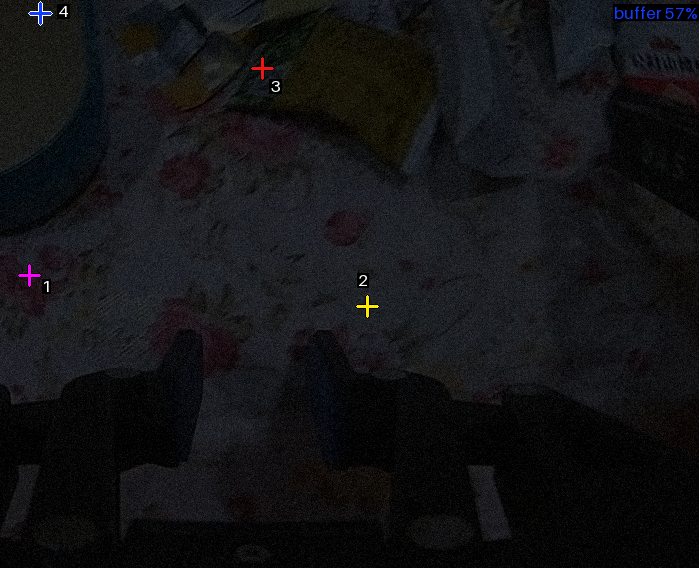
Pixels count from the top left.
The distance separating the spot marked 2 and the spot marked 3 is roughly 90 mm.
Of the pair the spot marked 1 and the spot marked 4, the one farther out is the spot marked 4.
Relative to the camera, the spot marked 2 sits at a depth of 192 mm.
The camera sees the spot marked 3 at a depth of 210 mm.
